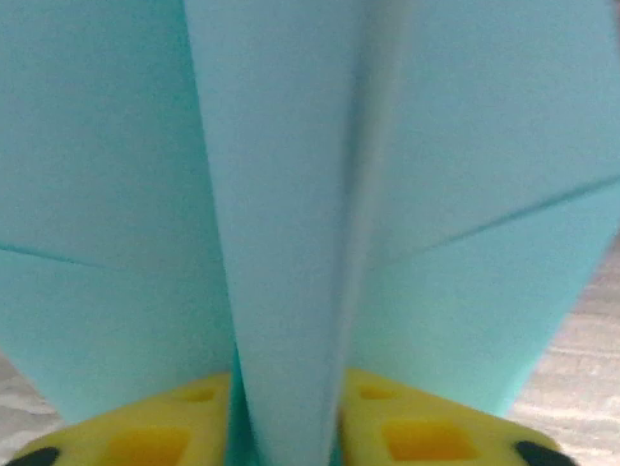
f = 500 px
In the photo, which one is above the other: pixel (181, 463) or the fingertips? the fingertips
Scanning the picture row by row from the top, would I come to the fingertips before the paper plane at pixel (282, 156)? no
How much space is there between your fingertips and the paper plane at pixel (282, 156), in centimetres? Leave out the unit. 4.8
